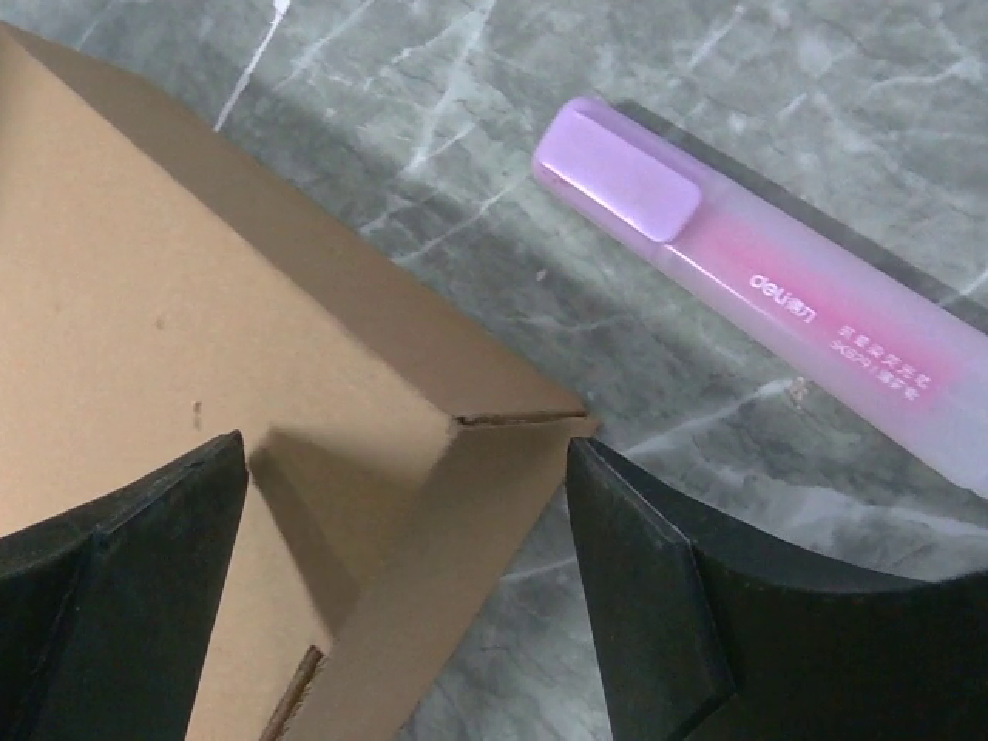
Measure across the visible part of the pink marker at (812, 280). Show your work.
Real size ≈ 2.3 cm
Endpoints: (770, 349), (835, 244)
Apparent size = √((835 − 770)² + (349 − 244)²) = 123 px
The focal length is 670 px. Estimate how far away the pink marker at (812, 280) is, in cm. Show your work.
Distance from the camera = focal length × real size / apparent size = 670 × 2.3 / 123 = 12.5 cm
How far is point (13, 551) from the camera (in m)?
0.08
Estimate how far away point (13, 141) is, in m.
0.23
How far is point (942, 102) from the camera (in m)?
0.13
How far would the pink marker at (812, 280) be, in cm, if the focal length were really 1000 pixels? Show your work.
Distance from the camera = focal length × real size / apparent size = 1000 × 2.3 / 123 = 18.7 cm
